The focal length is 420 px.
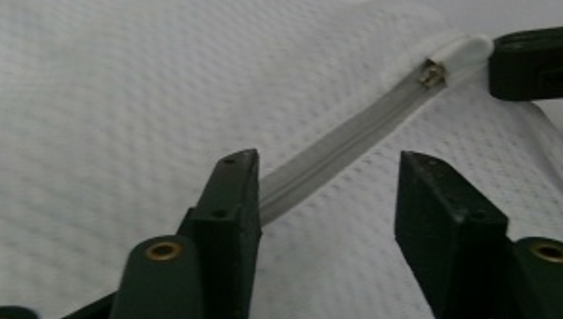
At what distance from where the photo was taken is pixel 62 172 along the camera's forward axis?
0.144 m

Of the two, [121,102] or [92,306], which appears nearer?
[92,306]

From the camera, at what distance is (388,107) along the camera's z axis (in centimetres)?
19.0

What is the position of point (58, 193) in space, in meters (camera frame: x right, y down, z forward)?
(-0.075, 0.012, 0.140)

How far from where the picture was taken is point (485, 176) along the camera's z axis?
0.601ft

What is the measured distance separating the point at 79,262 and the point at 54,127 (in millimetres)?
55

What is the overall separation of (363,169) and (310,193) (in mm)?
28

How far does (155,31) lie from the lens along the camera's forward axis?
19.9cm

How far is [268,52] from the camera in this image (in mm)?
209

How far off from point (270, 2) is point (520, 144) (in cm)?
14.9

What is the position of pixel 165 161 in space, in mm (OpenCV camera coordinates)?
(-44, 1, 158)

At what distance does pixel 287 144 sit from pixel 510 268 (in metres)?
0.109

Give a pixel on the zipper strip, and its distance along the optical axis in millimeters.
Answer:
(361, 128), 183 millimeters

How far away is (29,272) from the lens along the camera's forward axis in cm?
12.5

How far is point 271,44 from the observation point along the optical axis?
0.214 meters

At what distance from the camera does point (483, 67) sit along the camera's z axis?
7.48 inches

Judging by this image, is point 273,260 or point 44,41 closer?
point 273,260

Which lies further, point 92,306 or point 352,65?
point 352,65
